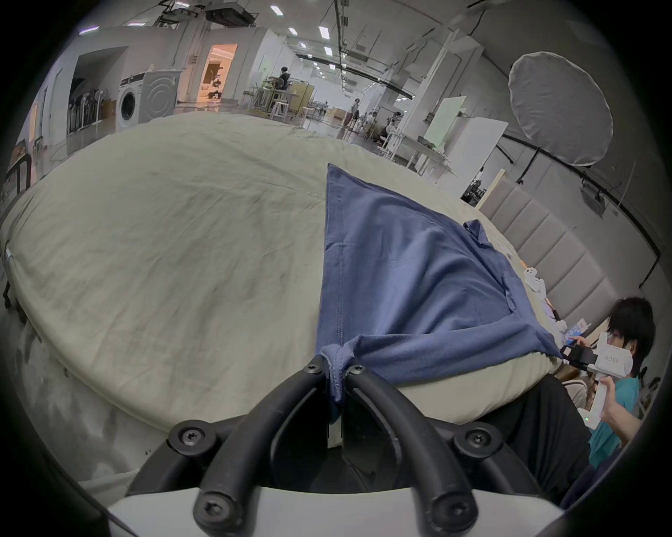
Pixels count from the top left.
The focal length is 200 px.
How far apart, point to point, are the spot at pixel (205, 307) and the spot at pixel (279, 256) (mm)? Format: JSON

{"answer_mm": 85}

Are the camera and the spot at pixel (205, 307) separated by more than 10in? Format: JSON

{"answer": false}

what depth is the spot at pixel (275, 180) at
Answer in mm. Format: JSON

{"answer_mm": 294}

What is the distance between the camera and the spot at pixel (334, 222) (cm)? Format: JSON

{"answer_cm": 25.9}

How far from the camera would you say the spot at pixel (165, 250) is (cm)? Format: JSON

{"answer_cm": 14.0}

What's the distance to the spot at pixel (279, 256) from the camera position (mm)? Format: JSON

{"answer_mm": 189}

